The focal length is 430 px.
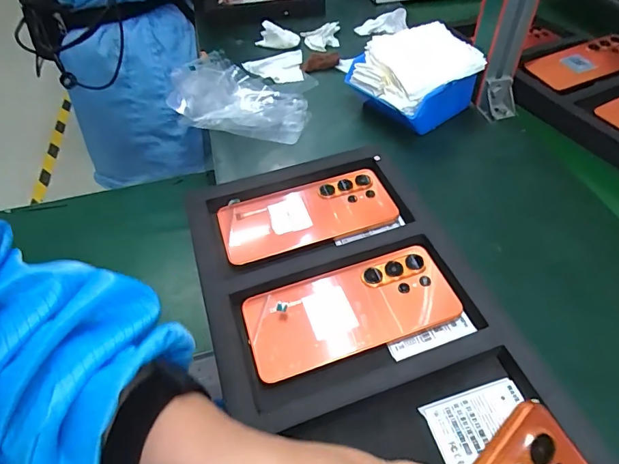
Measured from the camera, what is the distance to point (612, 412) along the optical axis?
0.998ft

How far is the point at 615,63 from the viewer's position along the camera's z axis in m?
0.606

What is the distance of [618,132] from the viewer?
50.5 cm

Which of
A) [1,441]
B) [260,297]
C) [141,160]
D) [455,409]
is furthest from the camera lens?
[141,160]

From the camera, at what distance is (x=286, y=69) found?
65.7cm

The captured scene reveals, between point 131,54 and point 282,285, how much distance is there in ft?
2.326

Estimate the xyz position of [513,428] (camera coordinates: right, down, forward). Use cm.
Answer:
(10.3, 9.9, 22.0)

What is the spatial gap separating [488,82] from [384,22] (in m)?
0.272

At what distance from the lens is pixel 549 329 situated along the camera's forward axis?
341 millimetres

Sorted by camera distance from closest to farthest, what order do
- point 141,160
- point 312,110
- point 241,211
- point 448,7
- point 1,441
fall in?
1. point 1,441
2. point 241,211
3. point 312,110
4. point 448,7
5. point 141,160

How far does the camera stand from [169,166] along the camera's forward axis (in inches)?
40.33

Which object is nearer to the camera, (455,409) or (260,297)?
(455,409)

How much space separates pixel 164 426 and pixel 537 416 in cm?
18.2

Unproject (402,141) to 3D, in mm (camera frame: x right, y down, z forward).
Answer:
(111, -108, 509)

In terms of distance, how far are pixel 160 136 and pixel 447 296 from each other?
0.790m

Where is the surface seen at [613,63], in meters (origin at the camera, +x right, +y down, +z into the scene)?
(0.443, -0.246, 0.608)

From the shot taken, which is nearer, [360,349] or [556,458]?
[556,458]

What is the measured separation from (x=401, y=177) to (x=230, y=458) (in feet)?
1.099

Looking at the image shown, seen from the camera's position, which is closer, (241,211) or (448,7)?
(241,211)

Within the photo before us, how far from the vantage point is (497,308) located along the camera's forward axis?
0.347 m

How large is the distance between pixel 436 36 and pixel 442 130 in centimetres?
12.4

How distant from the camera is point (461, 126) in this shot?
0.549 metres

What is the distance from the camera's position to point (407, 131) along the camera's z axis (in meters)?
0.532
